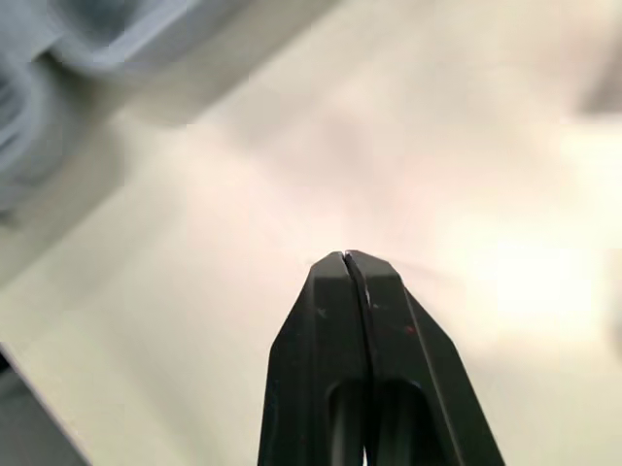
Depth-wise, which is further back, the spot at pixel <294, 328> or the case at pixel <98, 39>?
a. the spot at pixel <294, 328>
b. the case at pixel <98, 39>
b
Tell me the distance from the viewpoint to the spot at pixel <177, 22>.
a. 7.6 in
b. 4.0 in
b
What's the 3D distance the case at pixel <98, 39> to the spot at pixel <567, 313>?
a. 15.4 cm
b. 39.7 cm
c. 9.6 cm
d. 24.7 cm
a
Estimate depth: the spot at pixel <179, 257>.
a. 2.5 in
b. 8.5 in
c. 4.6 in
c
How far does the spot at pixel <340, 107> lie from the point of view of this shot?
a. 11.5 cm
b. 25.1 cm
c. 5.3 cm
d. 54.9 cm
a
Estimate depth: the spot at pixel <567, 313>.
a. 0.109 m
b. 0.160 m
a
